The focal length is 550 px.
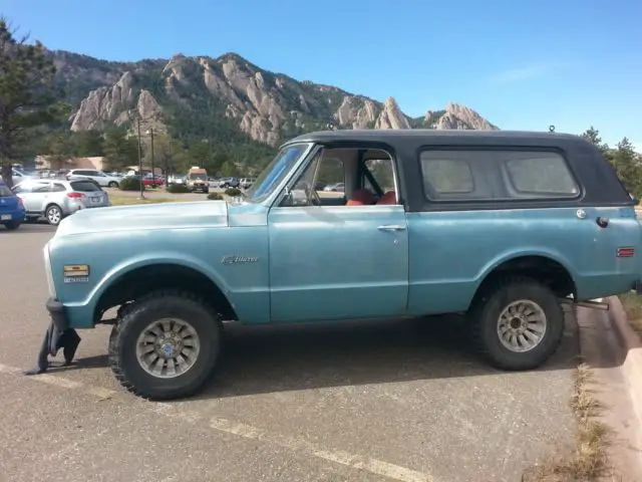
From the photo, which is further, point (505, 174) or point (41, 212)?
point (41, 212)

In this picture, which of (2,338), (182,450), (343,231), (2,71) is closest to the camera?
(182,450)

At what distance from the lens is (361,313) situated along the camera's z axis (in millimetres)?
4527

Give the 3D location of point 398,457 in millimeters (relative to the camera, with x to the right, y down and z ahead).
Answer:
(479, 1331, 3379)

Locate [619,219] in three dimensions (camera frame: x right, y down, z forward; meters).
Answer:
(2.66, -0.19, 4.89)

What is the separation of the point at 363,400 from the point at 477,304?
1.39 metres

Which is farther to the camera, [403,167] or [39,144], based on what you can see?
[39,144]

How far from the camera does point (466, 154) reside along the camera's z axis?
4805 millimetres

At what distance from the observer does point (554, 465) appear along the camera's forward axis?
3.22 metres

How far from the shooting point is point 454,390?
4.43 meters

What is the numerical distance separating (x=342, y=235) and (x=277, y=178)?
772mm

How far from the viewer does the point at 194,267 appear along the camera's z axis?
416 cm

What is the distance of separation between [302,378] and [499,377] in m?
1.69

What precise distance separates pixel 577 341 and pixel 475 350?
1.50 meters

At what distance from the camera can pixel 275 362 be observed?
5074 millimetres

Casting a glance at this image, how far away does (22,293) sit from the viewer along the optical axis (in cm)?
793

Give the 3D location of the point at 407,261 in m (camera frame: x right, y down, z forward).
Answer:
(0.71, 0.17, 4.50)

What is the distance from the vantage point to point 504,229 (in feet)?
15.3

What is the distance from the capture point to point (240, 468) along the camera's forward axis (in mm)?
3260

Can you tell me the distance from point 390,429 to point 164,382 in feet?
5.72

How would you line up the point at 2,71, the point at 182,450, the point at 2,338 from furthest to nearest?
the point at 2,71 → the point at 2,338 → the point at 182,450

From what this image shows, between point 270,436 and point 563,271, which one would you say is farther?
point 563,271

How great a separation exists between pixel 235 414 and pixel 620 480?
8.14 ft
